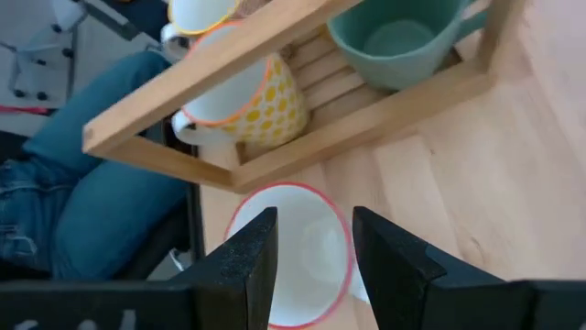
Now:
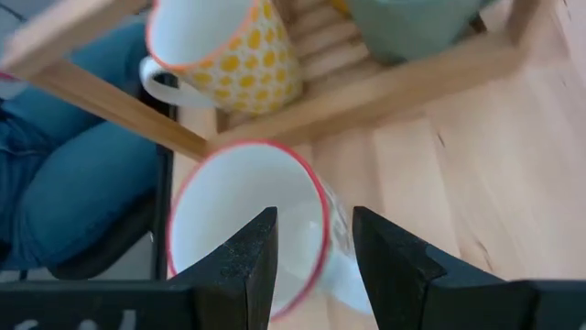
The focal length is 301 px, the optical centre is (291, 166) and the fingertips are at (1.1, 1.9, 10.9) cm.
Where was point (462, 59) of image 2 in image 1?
[444, 85]
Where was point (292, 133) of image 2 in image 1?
[305, 158]
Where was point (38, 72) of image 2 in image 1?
[112, 149]
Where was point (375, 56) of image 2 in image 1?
[371, 86]
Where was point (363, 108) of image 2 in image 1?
[365, 133]
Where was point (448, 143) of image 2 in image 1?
[439, 153]
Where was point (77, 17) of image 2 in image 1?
[150, 109]
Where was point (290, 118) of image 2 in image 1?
[302, 148]
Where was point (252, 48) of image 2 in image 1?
[269, 100]
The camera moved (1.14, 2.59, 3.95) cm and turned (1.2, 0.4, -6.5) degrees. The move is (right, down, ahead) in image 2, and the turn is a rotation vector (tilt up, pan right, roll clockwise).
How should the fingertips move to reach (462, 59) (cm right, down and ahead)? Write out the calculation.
Same point in image 1: (444, 85)
Lens distortion: small
Without the rotation = (444, 85) rotated by (-1.2, -0.4, 6.5) degrees = (448, 110)
Parallax in y = 110 - 59 = 51 px
Pixels from centre = 110 - 166 = -56 px
Depth = (focal length * move down - pixels from centre * move ahead) / parallax = (301 * 2.59 - (-56) * 3.95) / 51 = (779.59 - (-221.2)) / 51 = 1000.79 / 51 = 19.6 cm
Right of the camera ≈ 11.3 cm
Down from the camera ≈ -7.1 cm
Offset = (right, down, depth) - fingertips = (11.3, -7.1, 19.6) - (1.1, 1.9, 10.9) = (10.2, -9.0, 8.7) cm
Is that point where the fingertips would close? no
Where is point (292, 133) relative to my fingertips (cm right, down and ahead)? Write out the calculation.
Same point in image 1: (305, 158)
Lens distortion: small
Without the rotation = (305, 158) rotated by (-1.2, -0.4, 6.5) degrees = (303, 166)
Parallax in y = 166 - 133 = 33 px
Pixels from centre = 166 - 166 = 0 px
Depth = (focal length * move down - pixels from centre * move ahead) / parallax = (301 * 2.59 - 0 * 3.95) / 33 = (779.59 - 0) / 33 = 779.59 / 33 = 23.6 cm
Right of the camera = (x - centre x) * depth / focal length = (292 - 291) * 23.6 / 301 = 0.1 cm
Down from the camera = (y - centre y) * depth / focal length = (133 - 166) * 23.6 / 301 = -2.6 cm
Offset = (right, down, depth) - fingertips = (0.1, -2.6, 23.6) - (1.1, 1.9, 10.9) = (-1.0, -4.5, 12.7) cm
Is that point where the fingertips would close? no
